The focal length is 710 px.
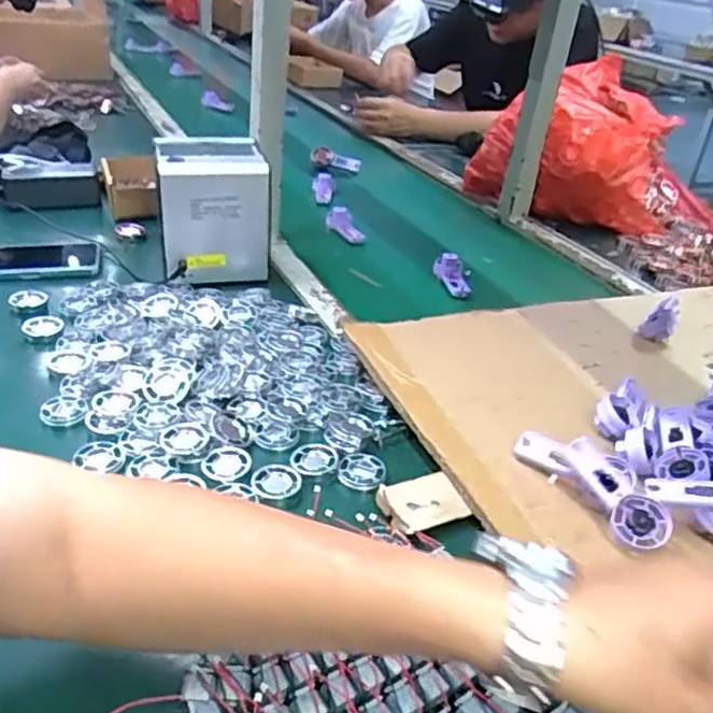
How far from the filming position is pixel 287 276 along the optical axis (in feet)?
3.06

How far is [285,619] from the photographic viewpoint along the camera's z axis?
34.0 cm

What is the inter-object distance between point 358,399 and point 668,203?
0.90m

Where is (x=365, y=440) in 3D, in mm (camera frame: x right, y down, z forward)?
(7, 72, 608)

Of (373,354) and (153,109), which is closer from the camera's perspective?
(373,354)

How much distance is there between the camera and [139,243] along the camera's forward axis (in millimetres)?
955

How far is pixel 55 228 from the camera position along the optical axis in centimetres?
97.2

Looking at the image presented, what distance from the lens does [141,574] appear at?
0.34 m

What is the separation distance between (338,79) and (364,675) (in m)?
1.90

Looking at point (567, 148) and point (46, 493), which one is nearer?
point (46, 493)

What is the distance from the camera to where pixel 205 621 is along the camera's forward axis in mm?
343

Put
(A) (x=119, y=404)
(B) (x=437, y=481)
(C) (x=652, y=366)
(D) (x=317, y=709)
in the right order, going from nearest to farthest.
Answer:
(D) (x=317, y=709) → (B) (x=437, y=481) → (A) (x=119, y=404) → (C) (x=652, y=366)

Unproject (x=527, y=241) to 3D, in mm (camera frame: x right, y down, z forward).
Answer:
(270, -181, 1137)

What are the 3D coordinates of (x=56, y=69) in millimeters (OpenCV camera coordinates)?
(-761, -727, 1808)

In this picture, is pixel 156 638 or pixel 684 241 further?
pixel 684 241

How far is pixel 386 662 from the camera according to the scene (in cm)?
41.7

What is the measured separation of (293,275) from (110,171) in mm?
370

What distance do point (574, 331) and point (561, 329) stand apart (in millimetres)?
14

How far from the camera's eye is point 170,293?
802 millimetres

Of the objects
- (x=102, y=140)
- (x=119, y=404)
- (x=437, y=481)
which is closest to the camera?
(x=437, y=481)

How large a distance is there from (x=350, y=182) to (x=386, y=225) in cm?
22.8

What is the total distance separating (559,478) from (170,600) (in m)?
0.33

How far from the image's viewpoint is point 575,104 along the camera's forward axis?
119.0 cm
